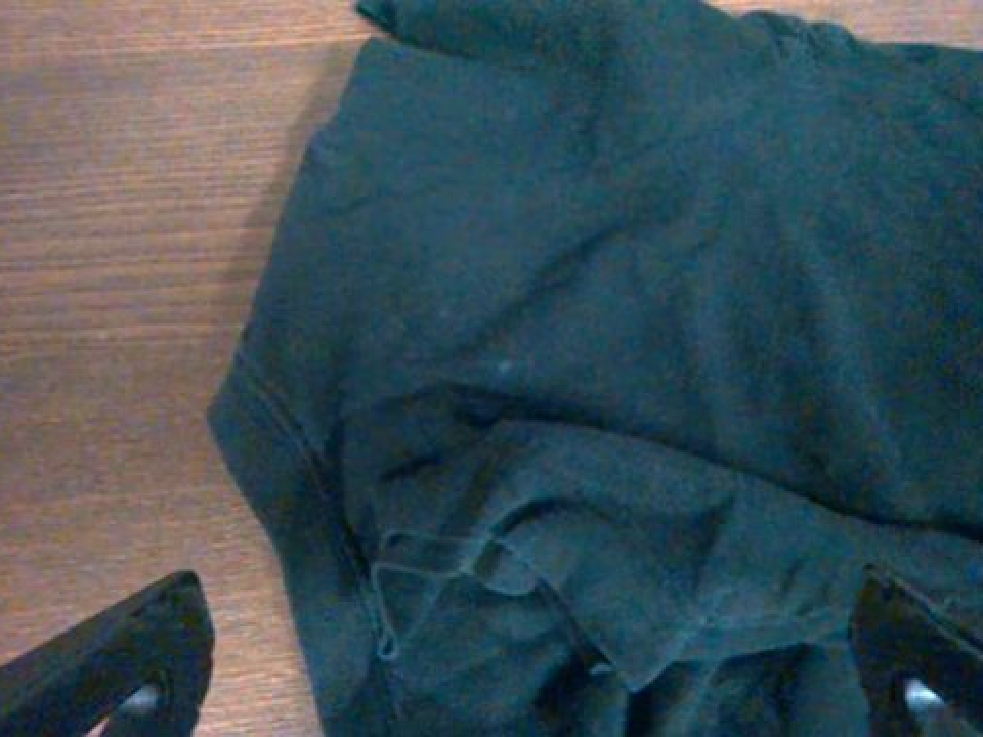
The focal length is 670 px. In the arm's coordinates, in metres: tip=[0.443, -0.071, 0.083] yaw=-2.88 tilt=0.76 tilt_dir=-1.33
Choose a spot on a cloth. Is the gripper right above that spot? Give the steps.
Cloth: at (719, 328)
Going straight down, the gripper lands at: (525, 594)
Offset right in the picture: about 0.059 m
Offset up in the picture: about 0.080 m
Picture right, in the arm's axes = (cos(yaw), sin(yaw)) = (cos(-2.88), sin(-2.88)) = (-0.966, -0.259)
Picture up, in the arm's axes = (-sin(yaw), cos(yaw)) = (0.259, -0.966)
Move = offset right * picture right + offset up * picture up = 0.059 * (-0.966, -0.259) + 0.080 * (0.259, -0.966) = (-0.036, -0.093) m
Target = tip + move = (0.443, -0.071) + (-0.036, -0.093) = (0.407, -0.164) m
Distance to move = sqrt((-0.036)^2 + (-0.093)^2) = 0.100 m
Lined up (within 0.02 m)? 0.100 >= 0.02, so no
